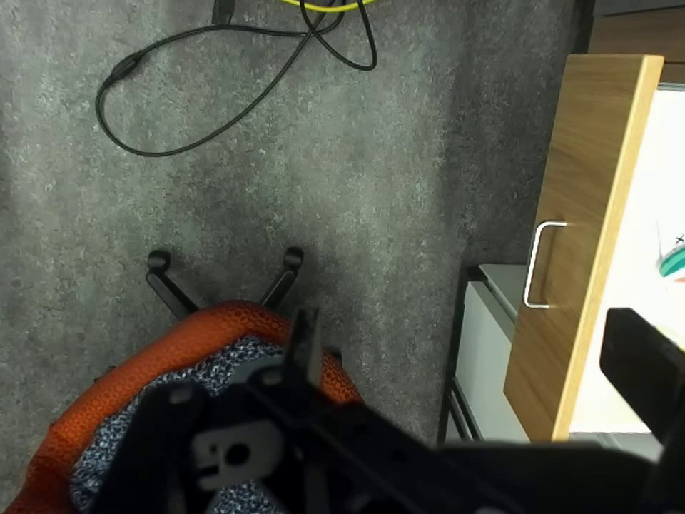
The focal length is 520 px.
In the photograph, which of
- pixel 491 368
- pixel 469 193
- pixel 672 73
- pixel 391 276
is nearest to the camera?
pixel 672 73

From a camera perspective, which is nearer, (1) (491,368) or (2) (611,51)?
(2) (611,51)

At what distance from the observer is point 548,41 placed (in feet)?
4.038

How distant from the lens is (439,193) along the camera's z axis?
4.532 ft

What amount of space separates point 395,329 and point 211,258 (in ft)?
1.867

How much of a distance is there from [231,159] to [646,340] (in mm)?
1285

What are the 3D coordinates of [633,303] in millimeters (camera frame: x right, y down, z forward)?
(373, 60, 661)

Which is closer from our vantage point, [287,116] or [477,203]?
[287,116]

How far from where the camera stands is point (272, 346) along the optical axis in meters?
0.924

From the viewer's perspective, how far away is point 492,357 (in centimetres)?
119.1

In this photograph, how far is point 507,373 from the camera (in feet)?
2.379

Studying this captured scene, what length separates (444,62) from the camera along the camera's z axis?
1246 millimetres

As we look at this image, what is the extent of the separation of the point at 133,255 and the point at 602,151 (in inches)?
48.84

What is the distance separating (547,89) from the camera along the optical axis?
4.181ft

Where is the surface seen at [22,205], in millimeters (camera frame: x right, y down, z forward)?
(-822, -133, 1370)

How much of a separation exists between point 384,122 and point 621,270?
789 mm

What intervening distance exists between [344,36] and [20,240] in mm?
993

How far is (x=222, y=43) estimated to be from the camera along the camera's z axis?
122.9 cm

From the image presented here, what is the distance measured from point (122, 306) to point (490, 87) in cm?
114.6

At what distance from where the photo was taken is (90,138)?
1.308m

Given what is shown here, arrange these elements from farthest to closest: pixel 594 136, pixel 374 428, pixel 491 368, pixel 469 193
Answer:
pixel 469 193 > pixel 491 368 > pixel 594 136 > pixel 374 428

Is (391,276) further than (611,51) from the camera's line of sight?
Yes

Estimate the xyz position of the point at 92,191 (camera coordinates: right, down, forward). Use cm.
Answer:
(-64.0, -16.7, 136.1)
